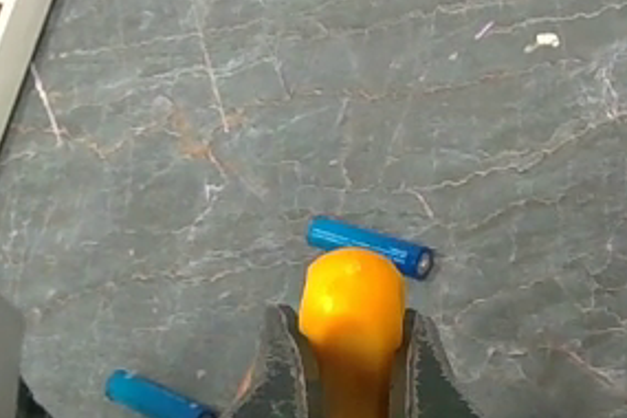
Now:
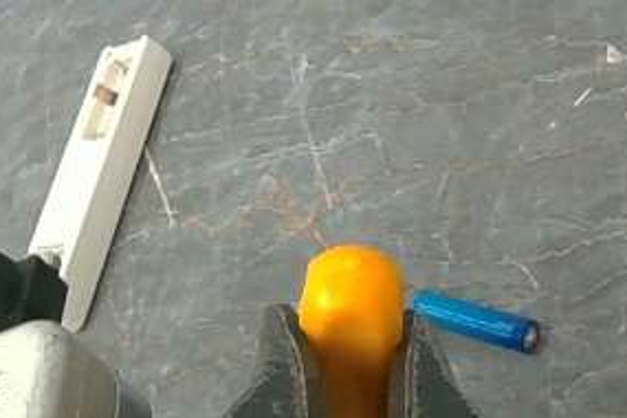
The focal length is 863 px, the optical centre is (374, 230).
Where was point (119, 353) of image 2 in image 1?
[2, 275]
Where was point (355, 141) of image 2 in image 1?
[254, 65]
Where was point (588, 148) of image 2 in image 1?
[487, 81]
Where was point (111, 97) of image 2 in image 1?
out of view
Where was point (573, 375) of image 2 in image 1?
[463, 301]
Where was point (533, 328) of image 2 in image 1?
[426, 256]
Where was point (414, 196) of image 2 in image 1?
[313, 123]
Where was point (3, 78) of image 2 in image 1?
out of view
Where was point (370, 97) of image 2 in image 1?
[271, 21]
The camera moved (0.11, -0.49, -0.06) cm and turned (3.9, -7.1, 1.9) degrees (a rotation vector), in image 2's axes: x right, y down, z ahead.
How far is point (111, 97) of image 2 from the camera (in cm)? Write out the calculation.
In image 1: out of view, so can't triangulate
Depth ~ 43.9 cm
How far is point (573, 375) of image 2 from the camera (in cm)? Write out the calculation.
In image 1: (463, 301)
Lens distortion: small
With the camera's turn undone = (463, 301) rotated by (-3.9, 7.1, -1.9) degrees = (578, 358)
Disparity in y = 358 - 375 = -17 px
Pixels from centre = 358 - 230 = 128 px
Depth = (focal length * move down - pixels from centre * move ahead) / disparity = (863 * (-0.49) - 128 * (-0.06)) / (-17) = (-422.87 - (-7.68)) / (-17) = -415.19 / (-17) = 24.4 cm
